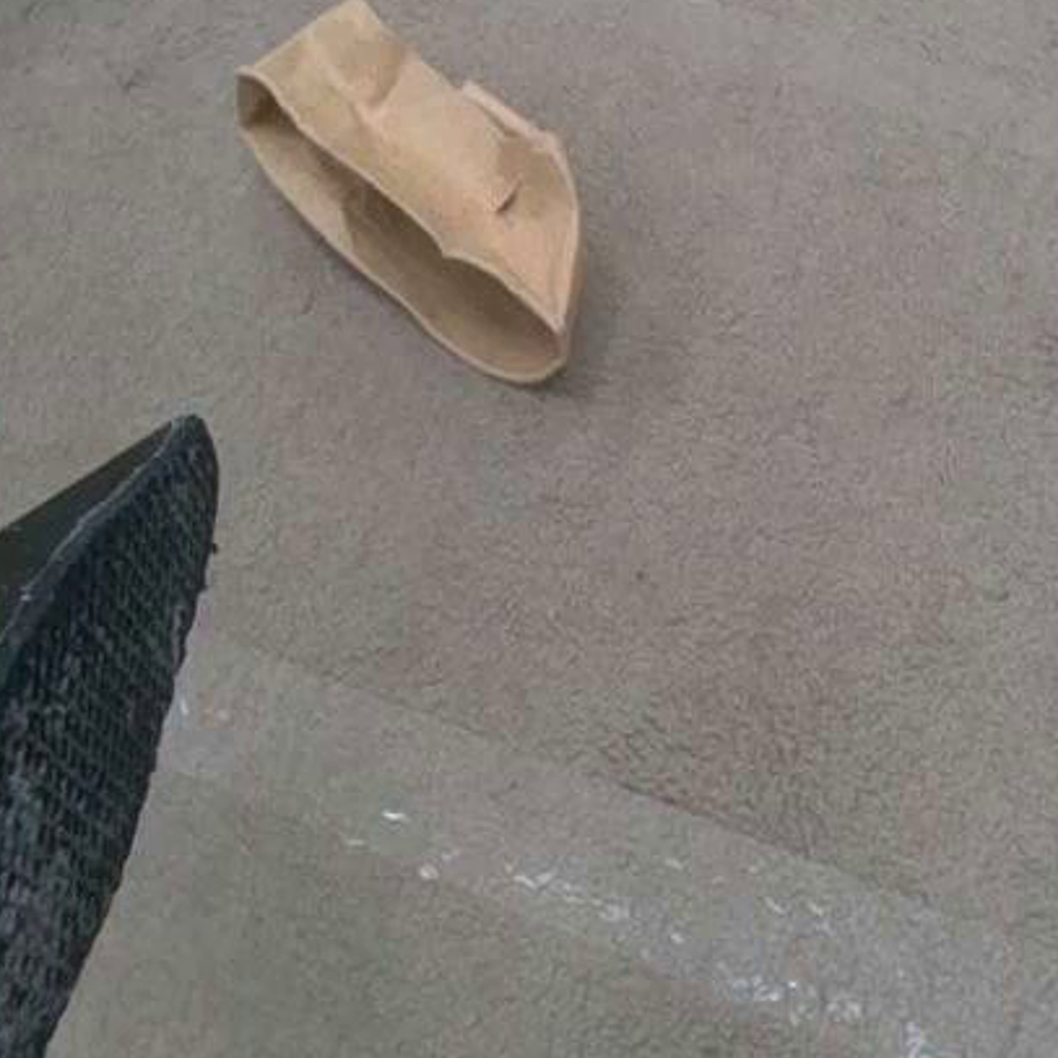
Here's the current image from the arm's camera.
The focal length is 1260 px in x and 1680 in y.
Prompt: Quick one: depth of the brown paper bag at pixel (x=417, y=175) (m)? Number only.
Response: 0.564

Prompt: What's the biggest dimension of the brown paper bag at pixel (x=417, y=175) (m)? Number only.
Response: 0.183

